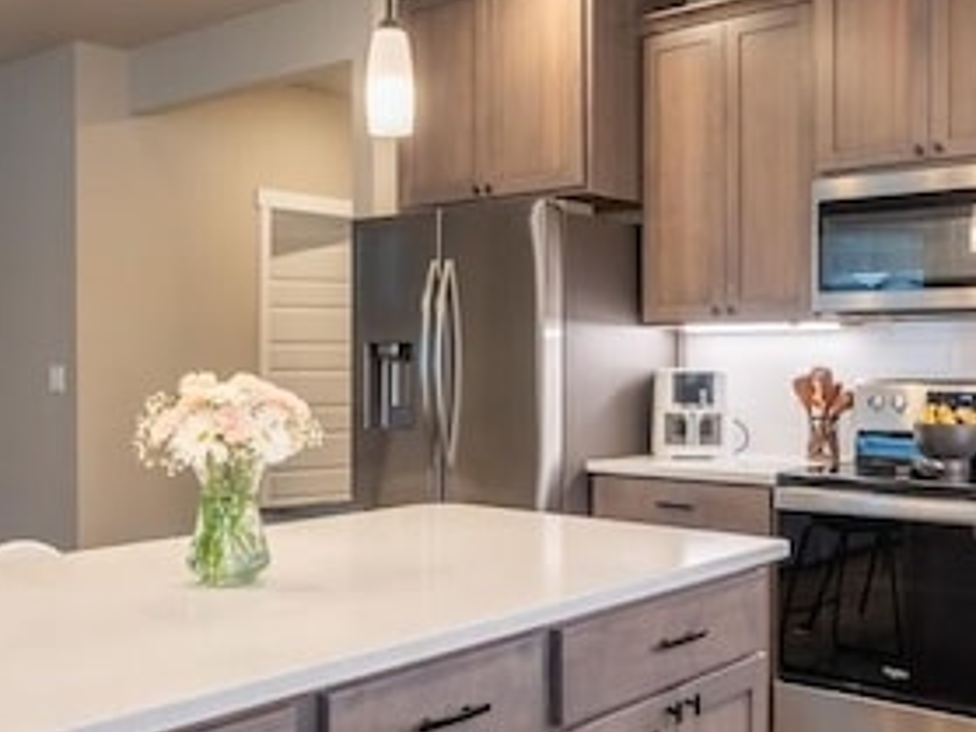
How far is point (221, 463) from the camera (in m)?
1.880
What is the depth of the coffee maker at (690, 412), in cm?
418.2
